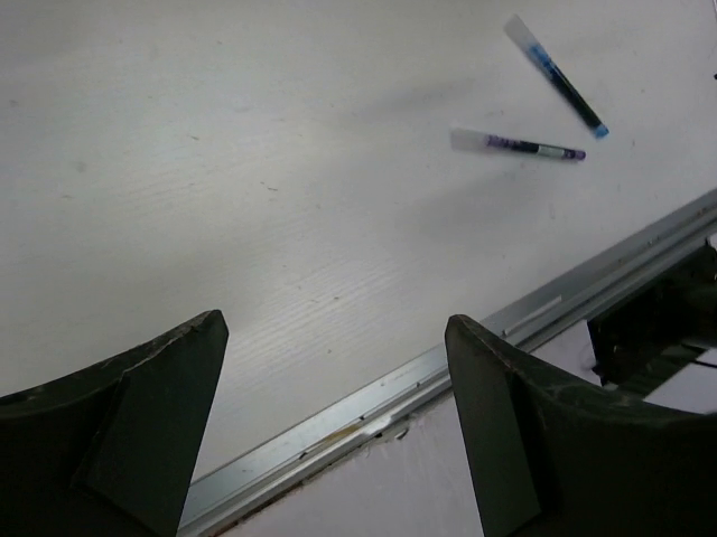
Query: Please verify whether the lens is less than 10 cm from the spot at (70, 298).
[A] No
[B] Yes
Result: [A] No
Query: Measure the spot at (627, 471) to the spot at (455, 184), straight line.
[A] 16.7 cm
[B] 31.6 cm
Result: [B] 31.6 cm
Query: Can you tell me whether the spot at (315, 186) or the spot at (627, 471) is closer to the camera?
[A] the spot at (627, 471)
[B] the spot at (315, 186)
Result: [A] the spot at (627, 471)
Query: What's the camera's distance to the spot at (420, 143)?
[A] 8.3 cm
[B] 16.7 cm
[C] 4.1 cm
[D] 33.8 cm
Result: [D] 33.8 cm
Query: Along the viewing direction, how far away is the spot at (477, 31)?
[A] 70.3 cm
[B] 9.2 cm
[C] 35.7 cm
[D] 18.1 cm
Result: [C] 35.7 cm
Query: I want the one farther from the camera, the spot at (455, 184) or the spot at (654, 376).
[A] the spot at (455, 184)
[B] the spot at (654, 376)
Result: [B] the spot at (654, 376)
Query: Measure the spot at (420, 143) to the spot at (477, 31), straight line.
[A] 20.9 cm
[B] 11.2 cm
Result: [B] 11.2 cm
